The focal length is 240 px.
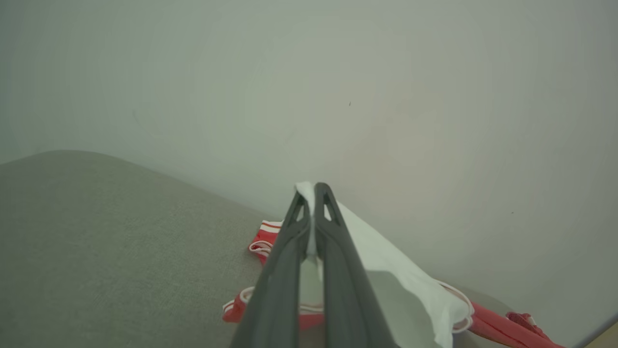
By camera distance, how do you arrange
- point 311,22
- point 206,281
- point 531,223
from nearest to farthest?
point 206,281, point 311,22, point 531,223

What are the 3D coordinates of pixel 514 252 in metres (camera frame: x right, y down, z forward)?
(0.660, 0.216, 0.719)

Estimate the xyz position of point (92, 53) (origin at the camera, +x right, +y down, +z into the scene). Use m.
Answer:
(-0.440, -0.267, 0.449)

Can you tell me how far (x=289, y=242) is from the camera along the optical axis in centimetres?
7.6

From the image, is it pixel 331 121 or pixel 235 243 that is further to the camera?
pixel 331 121

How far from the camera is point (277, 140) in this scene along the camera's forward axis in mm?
549

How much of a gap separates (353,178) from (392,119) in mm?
169

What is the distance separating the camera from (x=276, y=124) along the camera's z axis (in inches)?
21.05

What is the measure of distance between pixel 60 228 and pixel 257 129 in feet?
1.24

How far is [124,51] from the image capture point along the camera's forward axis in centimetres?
45.4

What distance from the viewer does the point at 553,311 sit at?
823mm

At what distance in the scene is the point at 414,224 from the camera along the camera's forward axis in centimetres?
66.0

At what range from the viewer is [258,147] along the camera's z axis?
55.2 cm

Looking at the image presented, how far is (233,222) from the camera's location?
1.208 feet

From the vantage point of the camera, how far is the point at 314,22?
0.46 meters

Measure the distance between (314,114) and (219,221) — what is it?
31.5 cm

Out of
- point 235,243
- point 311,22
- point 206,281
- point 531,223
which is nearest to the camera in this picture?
point 206,281

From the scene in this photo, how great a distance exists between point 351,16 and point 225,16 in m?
0.25

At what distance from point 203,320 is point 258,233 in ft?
0.50

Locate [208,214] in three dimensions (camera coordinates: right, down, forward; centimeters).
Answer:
(-15.5, 4.6, 36.0)

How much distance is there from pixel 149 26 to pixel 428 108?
61.9cm

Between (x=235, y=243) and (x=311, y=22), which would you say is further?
(x=311, y=22)

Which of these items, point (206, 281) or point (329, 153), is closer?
point (206, 281)
